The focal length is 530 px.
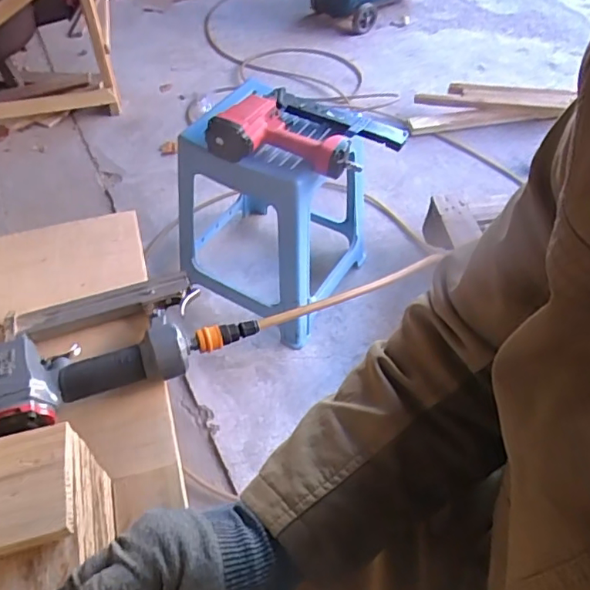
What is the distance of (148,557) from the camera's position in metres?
0.300

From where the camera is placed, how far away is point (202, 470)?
1.091 metres

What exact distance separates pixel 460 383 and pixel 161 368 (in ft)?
0.963

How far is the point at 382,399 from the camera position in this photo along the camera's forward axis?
0.383m

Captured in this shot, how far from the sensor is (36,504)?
0.346m

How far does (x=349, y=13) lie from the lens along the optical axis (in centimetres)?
195.8

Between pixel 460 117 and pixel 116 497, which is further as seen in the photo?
pixel 460 117

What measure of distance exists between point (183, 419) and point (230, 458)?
0.135m

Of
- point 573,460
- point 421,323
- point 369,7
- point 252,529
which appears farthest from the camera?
point 369,7

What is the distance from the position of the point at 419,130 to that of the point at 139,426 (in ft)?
4.653

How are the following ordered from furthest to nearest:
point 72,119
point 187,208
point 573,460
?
point 72,119
point 187,208
point 573,460

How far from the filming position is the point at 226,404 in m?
1.187

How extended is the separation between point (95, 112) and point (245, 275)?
791 millimetres

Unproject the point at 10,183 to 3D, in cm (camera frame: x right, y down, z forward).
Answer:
(-84.3, -32.9, 152.1)

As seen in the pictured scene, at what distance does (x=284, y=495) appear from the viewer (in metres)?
0.357

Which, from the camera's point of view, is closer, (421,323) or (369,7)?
(421,323)

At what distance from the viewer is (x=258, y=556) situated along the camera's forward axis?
332 mm

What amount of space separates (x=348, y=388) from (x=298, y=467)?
7.5cm

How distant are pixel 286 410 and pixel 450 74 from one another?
136.7cm

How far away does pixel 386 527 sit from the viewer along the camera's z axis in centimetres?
36.7

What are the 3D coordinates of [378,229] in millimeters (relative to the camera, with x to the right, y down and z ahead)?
(227, -181, 1473)

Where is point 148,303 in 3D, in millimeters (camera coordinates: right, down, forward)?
(-165, 9, 591)
